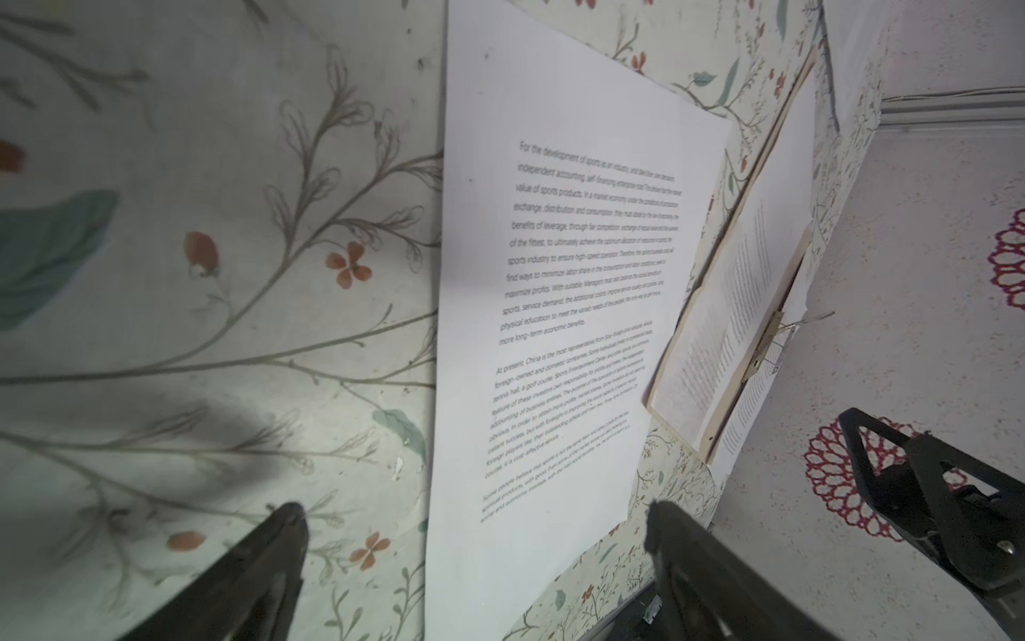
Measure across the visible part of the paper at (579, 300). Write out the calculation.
True span ~ 29.8 cm
Opposite edges: (568, 566), (590, 49)
Span in the image = sqrt((590 - 568)**2 + (566 - 49)**2) = 517 px
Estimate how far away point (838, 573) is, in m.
0.57
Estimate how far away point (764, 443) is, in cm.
66.0
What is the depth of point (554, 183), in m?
0.14
